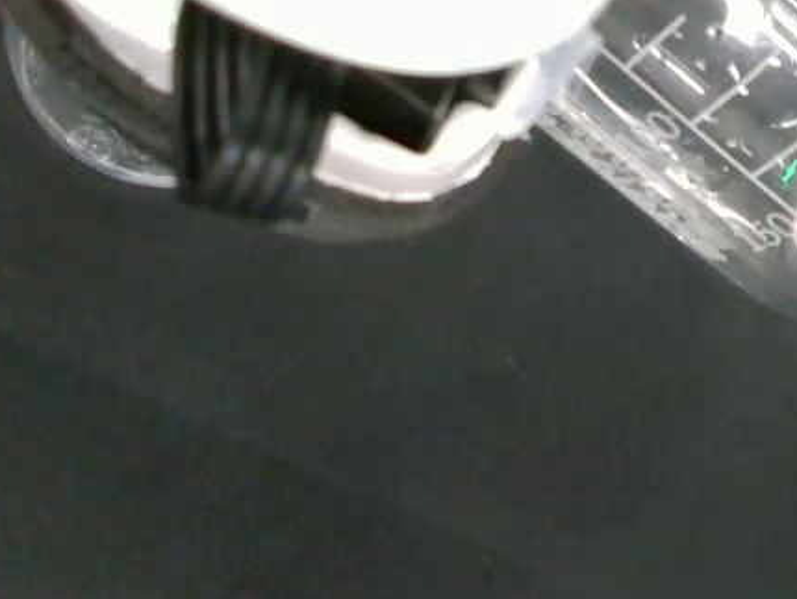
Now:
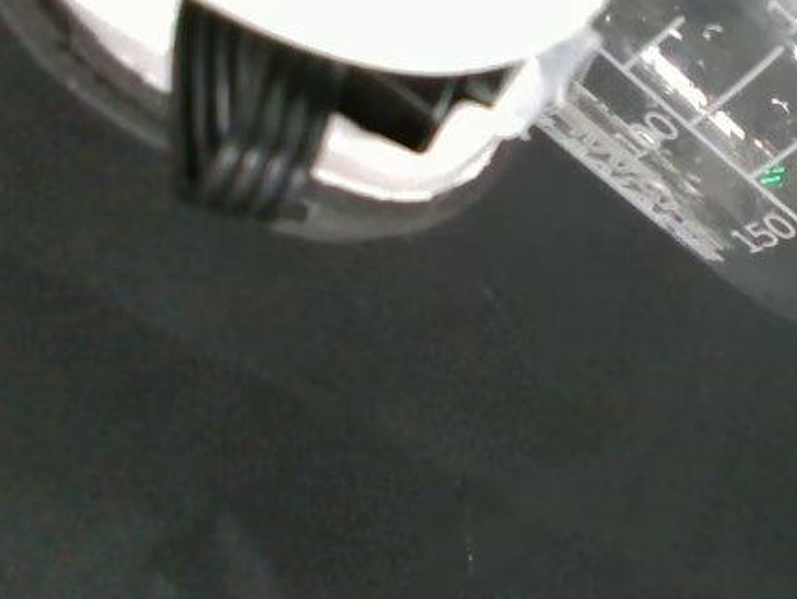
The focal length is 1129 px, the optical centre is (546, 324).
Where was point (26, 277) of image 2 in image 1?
[35, 361]
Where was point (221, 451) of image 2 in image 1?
[237, 535]
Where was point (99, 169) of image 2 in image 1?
[108, 250]
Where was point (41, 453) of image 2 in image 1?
[51, 542]
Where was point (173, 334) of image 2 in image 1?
[185, 415]
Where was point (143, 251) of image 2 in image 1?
[154, 331]
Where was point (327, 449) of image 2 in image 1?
[347, 529]
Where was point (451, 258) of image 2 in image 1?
[471, 327]
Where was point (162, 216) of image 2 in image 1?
[172, 295]
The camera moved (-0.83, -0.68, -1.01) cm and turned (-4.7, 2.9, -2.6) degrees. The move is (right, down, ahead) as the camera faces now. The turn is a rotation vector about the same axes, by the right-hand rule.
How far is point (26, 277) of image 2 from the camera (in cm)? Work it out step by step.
Match in image 1: (35, 361)
Lens distortion: small
With the camera's turn undone = (35, 361) rotated by (4.7, -2.9, 2.6) degrees = (-35, 243)
Shift in x = -35 - 26 = -61 px
Pixels from centre = -35 - 546 = -581 px
Depth = (focal length * move right - pixels from centre * move ahead) / shift = (1129 * (-0.83) - (-581) * (-1.01)) / (-61) = (-937.07 - 586.81) / (-61) = -1523.88 / (-61) = 25.0 cm
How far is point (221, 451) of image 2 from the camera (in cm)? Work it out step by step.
Match in image 1: (237, 535)
Lens distortion: small
With the camera's turn undone = (237, 535) rotated by (4.7, -2.9, 2.6) degrees = (171, 427)
Shift in x = 171 - 221 = -50 px
Pixels from centre = 171 - 546 = -375 px
Depth = (focal length * move right - pixels from centre * move ahead) / shift = (1129 * (-0.83) - (-375) * (-1.01)) / (-50) = (-937.07 - 378.75) / (-50) = -1315.82 / (-50) = 26.3 cm
